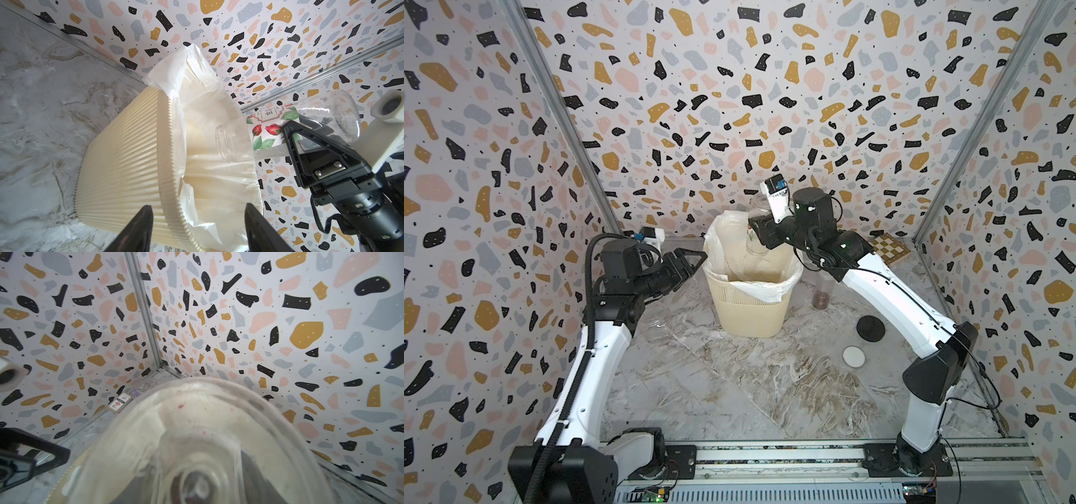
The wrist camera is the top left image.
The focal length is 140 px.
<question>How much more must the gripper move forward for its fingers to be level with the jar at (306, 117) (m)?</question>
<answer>0.121 m.</answer>
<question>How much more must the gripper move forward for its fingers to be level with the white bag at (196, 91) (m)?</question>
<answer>0.183 m.</answer>
